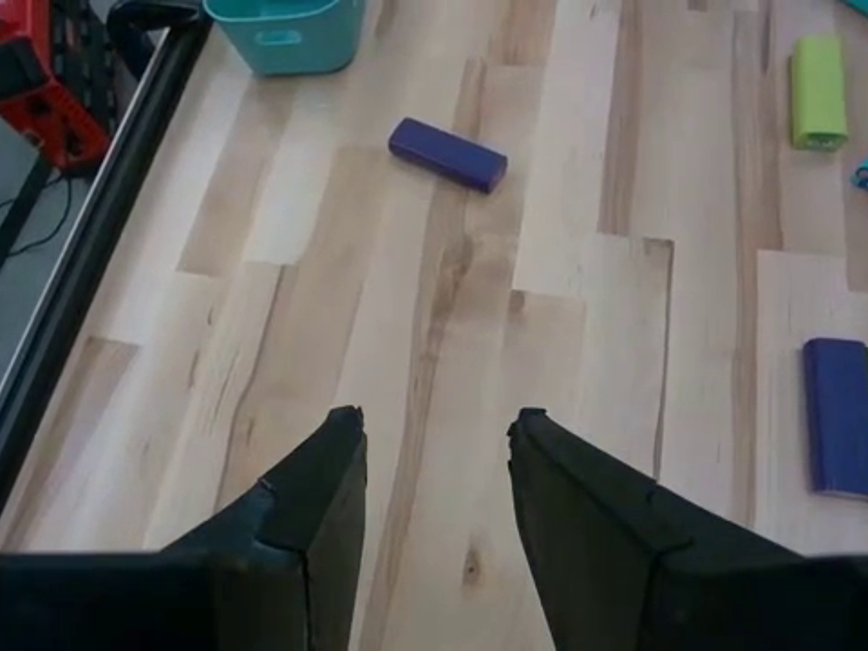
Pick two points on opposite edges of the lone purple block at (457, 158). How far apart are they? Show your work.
True span ≈ 8.0 cm
Edge pixels: (393, 130), (502, 178)
Span in pixels = √((502 - 393)² + (178 - 130)²) = 119 px
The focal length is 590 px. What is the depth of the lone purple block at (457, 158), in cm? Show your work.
Depth = focal length × true span / span in pixels = 590 × 8.0 / 119 = 39.7 cm
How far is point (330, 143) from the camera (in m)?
0.410
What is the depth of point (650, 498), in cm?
7.1
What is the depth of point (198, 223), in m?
0.403
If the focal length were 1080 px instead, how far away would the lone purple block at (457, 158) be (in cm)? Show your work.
Depth = focal length × true span / span in pixels = 1080 × 8.0 / 119 = 72.6 cm
